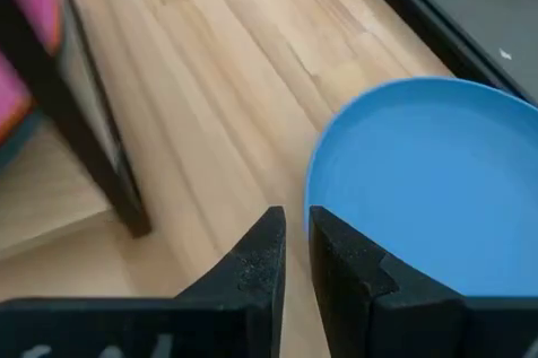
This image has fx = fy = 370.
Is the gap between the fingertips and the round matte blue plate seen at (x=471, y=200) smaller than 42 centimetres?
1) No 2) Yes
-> 2
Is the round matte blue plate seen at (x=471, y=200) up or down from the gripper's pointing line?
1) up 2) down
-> 2
